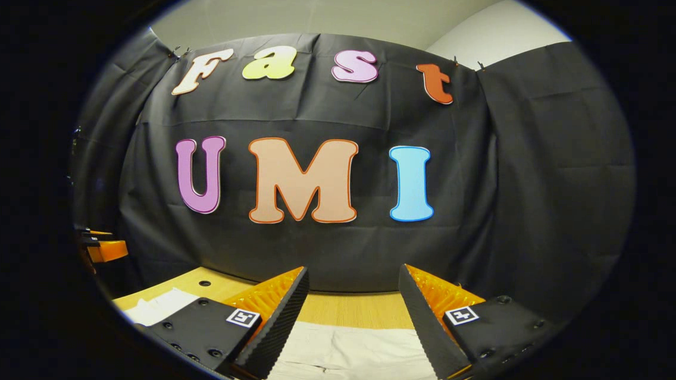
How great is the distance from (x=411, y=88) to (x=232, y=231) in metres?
0.97

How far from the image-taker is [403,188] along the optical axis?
650 mm

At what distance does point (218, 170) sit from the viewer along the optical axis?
57.0cm

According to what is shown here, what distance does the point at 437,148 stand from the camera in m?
0.67

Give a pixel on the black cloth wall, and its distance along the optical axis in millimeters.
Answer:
[507,206], 589 millimeters

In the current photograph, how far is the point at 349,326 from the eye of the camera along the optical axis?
0.43 m

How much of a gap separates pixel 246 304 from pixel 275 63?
892 mm

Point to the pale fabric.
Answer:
[156, 307]

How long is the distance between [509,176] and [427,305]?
0.89 m

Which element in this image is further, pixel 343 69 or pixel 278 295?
pixel 343 69

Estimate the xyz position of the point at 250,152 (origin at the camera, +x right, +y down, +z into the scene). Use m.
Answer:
(-0.302, -0.142, 0.596)

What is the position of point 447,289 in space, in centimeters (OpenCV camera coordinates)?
(6.9, 7.4, 9.3)

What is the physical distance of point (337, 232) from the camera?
2.074 ft

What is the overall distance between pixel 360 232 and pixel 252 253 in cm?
41.0

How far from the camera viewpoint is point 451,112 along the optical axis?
697 mm

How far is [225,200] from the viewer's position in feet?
1.97

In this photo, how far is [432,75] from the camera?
2.297 ft

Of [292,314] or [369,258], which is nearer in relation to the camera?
[292,314]
